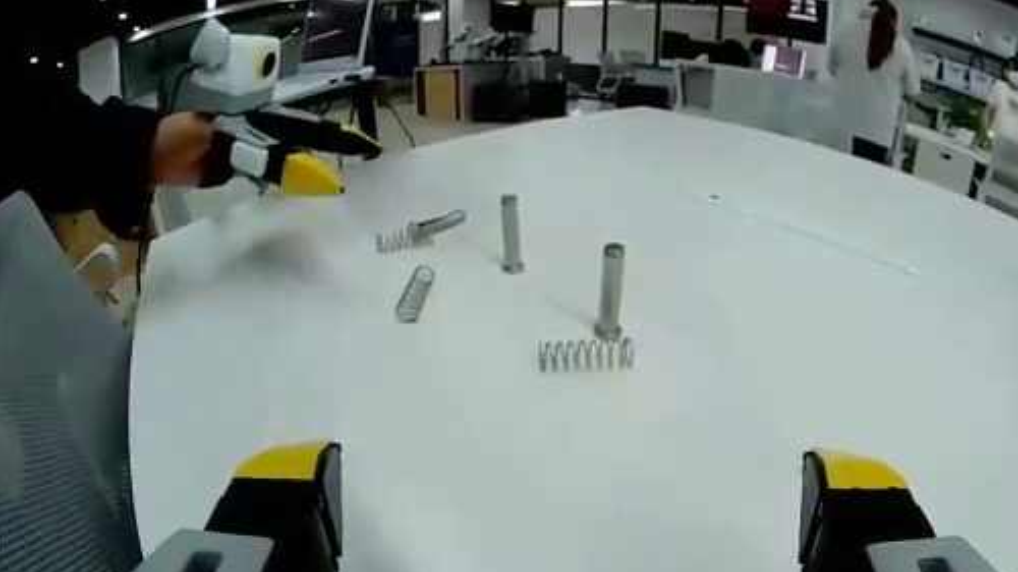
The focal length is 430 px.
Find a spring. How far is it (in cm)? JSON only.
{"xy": [567, 355], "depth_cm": 24.3}
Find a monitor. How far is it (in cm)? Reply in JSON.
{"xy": [778, 13], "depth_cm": 251.0}
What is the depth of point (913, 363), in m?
0.220
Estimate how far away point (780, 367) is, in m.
0.229
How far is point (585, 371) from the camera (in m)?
0.232
